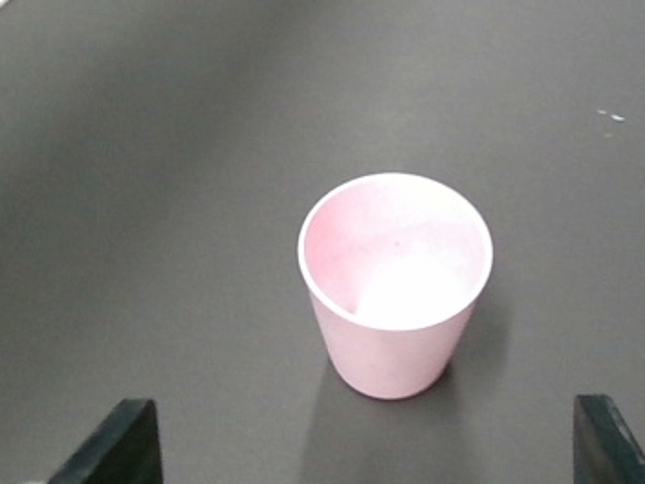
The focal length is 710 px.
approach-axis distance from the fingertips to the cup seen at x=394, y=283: 17.6 cm
